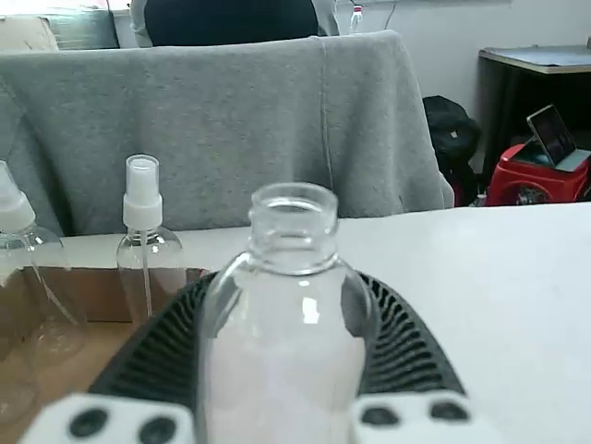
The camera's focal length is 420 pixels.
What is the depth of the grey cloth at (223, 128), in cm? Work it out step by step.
Physical size: about 19.2 cm
Edges: (219, 47), (229, 225)
Size in the image = sqrt((229 - 219)^2 + (225 - 47)^2) = 178 px
Depth = focal length * physical size / size in the image = 420 * 19.2 / 178 = 45.3 cm
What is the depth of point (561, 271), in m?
0.396
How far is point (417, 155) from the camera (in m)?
0.475
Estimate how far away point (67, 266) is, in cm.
30.8
